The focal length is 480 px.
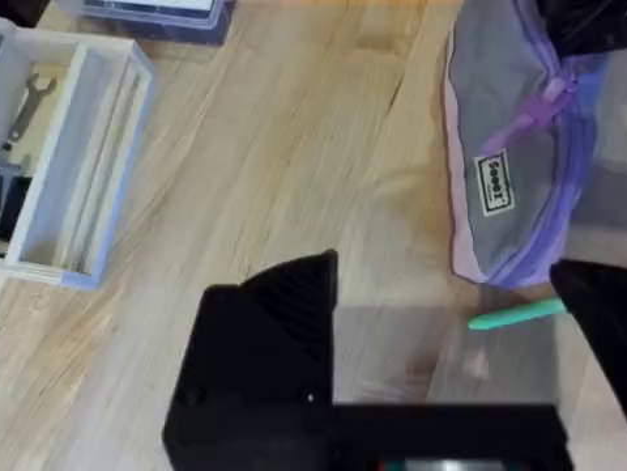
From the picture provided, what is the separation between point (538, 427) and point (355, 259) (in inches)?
10.26

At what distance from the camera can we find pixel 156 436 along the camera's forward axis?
1.079ft

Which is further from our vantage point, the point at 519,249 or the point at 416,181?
the point at 416,181

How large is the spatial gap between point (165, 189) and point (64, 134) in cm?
7.8

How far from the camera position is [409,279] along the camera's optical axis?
33.3 centimetres

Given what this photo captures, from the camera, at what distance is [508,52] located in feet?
0.926

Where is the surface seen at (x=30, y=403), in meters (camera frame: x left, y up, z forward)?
(0.200, -0.119, 0.346)

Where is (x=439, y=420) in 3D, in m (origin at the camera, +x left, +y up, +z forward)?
(-0.023, -0.034, 0.086)

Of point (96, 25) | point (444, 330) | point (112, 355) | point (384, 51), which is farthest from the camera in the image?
point (96, 25)

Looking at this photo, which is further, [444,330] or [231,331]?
[444,330]

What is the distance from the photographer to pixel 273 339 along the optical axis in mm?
116

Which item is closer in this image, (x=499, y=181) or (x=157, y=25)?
(x=499, y=181)

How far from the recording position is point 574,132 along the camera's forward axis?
0.253m

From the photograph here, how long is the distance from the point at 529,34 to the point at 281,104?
0.613ft

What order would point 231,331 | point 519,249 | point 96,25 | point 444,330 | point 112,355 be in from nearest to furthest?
point 231,331 → point 519,249 → point 444,330 → point 112,355 → point 96,25

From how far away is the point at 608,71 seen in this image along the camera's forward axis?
1.161 feet

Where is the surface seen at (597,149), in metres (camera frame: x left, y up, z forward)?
(-0.209, 0.063, 0.340)

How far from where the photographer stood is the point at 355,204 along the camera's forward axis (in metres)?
0.352

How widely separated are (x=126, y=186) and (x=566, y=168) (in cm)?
30.9

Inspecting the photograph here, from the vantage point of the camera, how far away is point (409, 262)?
33.6 cm

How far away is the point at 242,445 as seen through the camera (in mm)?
91

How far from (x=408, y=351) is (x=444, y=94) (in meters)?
0.192

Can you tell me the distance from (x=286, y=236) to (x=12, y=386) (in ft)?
0.732
